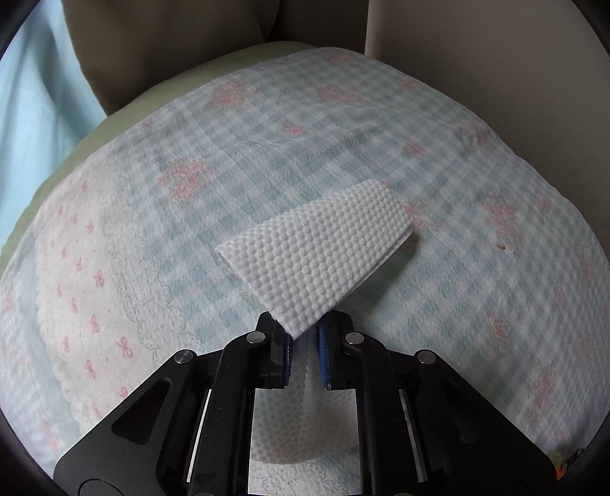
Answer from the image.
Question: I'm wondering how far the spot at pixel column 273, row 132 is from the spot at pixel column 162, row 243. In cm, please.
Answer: I get 12.5 cm.

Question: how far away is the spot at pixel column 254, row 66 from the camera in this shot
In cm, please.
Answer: Somewhere near 24.9 cm.

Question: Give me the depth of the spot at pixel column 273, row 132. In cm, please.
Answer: Depth: 18.6 cm.

